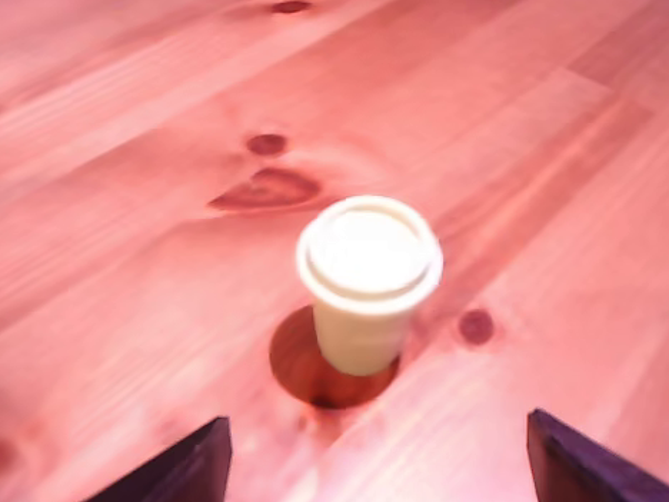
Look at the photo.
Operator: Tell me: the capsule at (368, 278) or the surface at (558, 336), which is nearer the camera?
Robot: The capsule at (368, 278) is nearer.
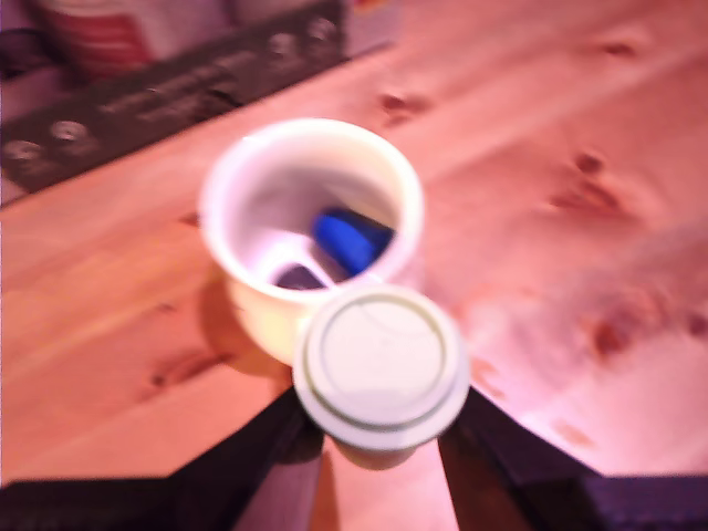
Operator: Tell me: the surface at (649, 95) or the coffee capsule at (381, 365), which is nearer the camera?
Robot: The coffee capsule at (381, 365) is nearer.
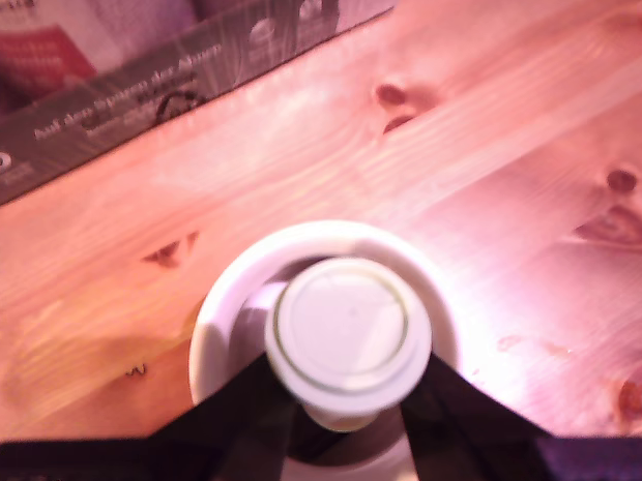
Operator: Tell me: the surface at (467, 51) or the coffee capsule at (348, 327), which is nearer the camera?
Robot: The coffee capsule at (348, 327) is nearer.
